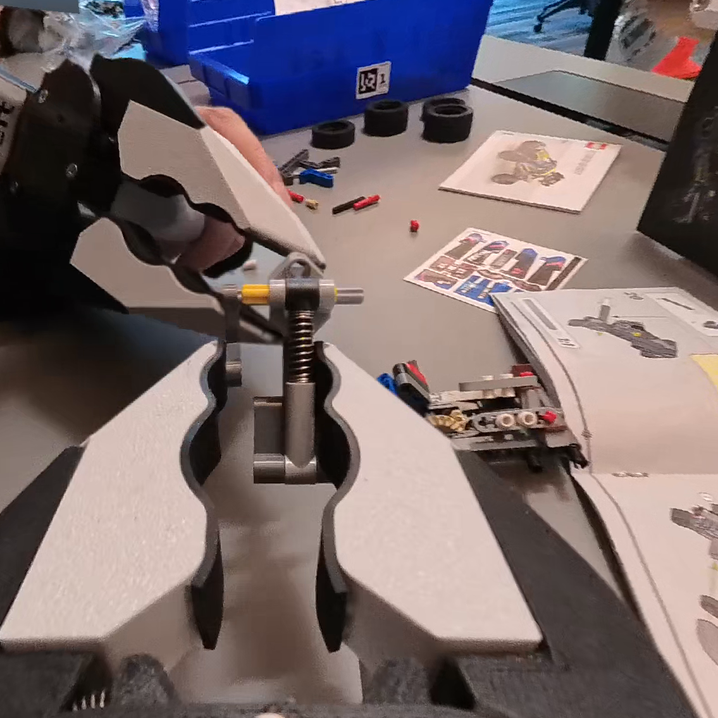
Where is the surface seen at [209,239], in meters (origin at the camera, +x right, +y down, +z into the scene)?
(-0.074, -0.057, 0.237)

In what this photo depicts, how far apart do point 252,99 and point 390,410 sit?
1.657 feet

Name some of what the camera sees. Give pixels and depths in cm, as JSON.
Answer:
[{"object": "sticker sheet", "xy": [494, 268], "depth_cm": 34.8}, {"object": "small booklet", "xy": [530, 169], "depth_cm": 45.9}, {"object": "partly built grey chassis", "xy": [498, 415], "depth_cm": 21.3}, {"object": "yellow bush", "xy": [252, 294], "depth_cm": 12.7}, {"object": "small grey Technic assembly", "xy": [297, 409], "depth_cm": 12.4}, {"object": "open instruction book", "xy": [681, 376], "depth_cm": 24.7}]

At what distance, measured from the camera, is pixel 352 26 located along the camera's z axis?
1.728 feet

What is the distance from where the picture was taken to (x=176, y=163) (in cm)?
17.4

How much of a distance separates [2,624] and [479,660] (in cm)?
5.9

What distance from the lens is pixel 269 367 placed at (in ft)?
0.878

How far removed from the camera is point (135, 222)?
0.213m

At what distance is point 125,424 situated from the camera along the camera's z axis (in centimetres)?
9.2

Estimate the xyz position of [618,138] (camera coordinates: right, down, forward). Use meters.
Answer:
(0.217, -0.191, 0.514)

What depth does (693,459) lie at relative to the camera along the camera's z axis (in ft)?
0.749

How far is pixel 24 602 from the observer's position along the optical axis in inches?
2.27

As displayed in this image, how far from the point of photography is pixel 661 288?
329 mm
